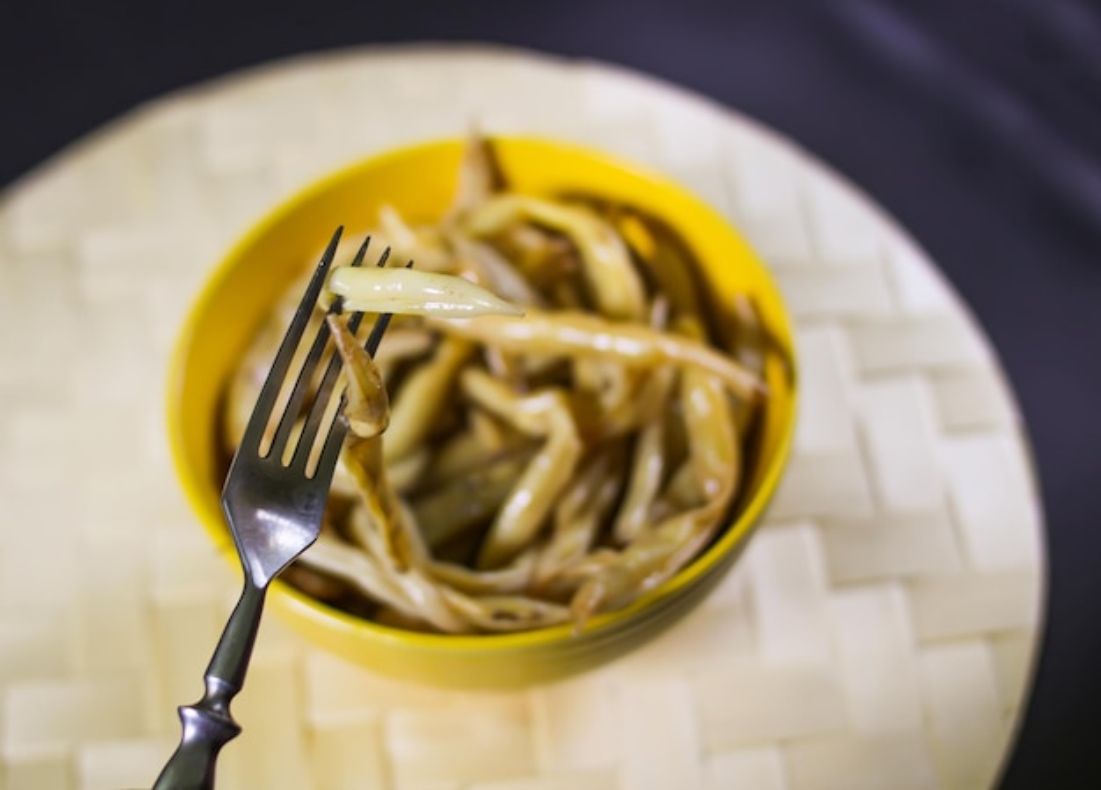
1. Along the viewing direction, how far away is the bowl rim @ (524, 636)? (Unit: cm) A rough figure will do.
36
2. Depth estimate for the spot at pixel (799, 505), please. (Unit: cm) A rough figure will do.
44
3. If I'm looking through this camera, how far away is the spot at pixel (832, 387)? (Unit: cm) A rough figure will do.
46
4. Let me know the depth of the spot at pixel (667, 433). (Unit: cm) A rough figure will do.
42
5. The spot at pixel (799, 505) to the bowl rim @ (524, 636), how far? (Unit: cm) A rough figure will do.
11
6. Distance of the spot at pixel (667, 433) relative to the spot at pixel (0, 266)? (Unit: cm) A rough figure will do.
19
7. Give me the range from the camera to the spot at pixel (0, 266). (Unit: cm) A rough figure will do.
47
